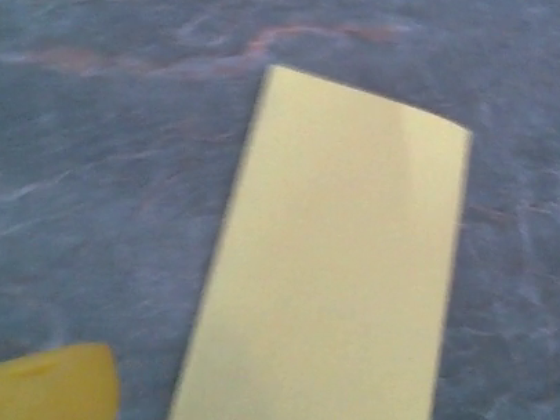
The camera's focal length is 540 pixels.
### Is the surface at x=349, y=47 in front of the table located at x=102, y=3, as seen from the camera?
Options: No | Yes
No

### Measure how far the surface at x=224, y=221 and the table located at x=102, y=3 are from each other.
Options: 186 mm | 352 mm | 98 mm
98 mm

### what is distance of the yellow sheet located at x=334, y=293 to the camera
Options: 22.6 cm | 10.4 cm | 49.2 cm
22.6 cm

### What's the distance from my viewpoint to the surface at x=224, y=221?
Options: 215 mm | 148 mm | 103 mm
215 mm

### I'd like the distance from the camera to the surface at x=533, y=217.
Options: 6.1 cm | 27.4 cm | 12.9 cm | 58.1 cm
27.4 cm

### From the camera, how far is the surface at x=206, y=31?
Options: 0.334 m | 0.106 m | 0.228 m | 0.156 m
0.228 m

